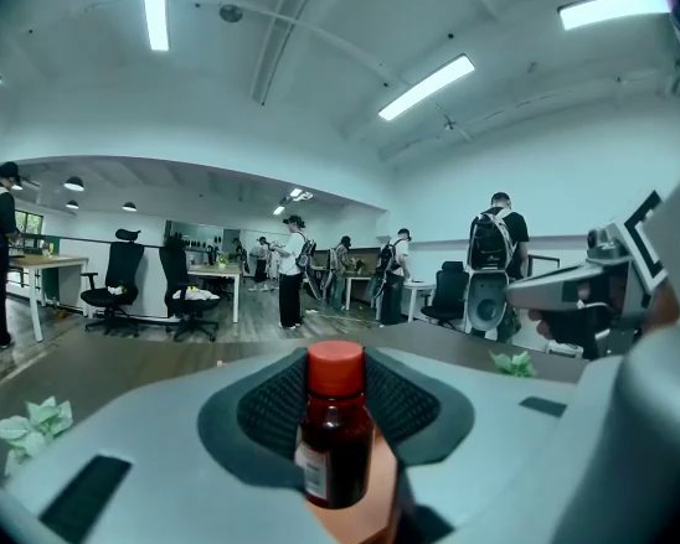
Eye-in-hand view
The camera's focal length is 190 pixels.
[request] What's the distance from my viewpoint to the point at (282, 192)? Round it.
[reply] About 468 centimetres
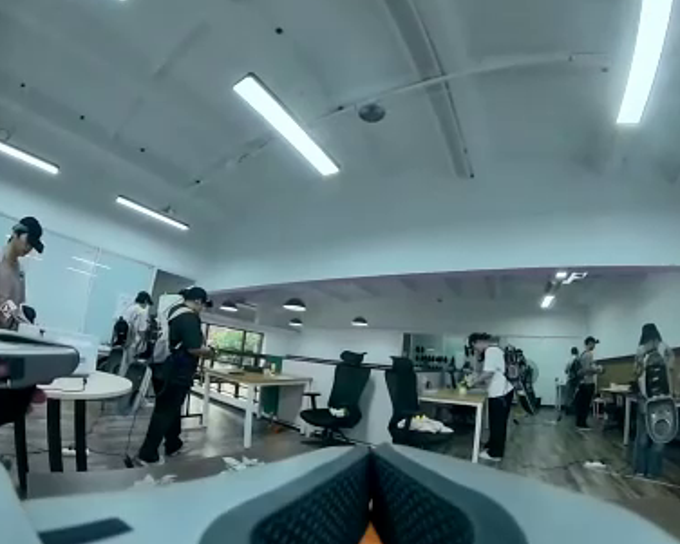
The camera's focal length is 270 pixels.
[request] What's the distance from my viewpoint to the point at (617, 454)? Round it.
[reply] About 189 centimetres
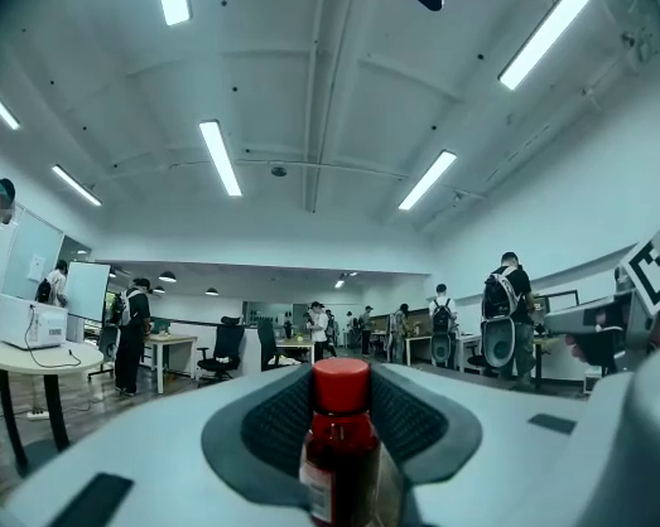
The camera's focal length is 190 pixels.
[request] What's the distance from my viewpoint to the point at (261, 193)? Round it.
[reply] About 363 centimetres
